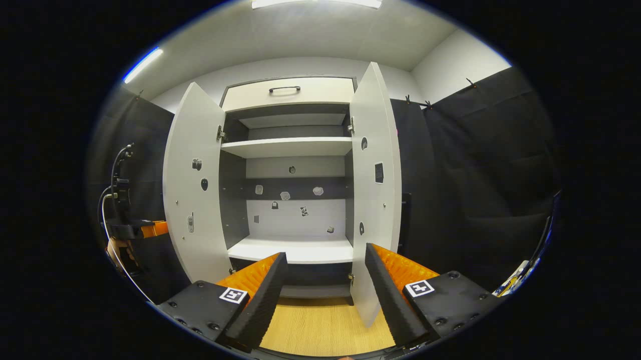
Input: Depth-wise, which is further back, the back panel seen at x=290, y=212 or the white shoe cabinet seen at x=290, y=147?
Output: back panel
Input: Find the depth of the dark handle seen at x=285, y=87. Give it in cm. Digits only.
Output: 48.2
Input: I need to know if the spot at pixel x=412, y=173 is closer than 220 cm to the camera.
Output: yes
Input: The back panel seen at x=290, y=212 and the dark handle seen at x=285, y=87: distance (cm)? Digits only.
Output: 65.4
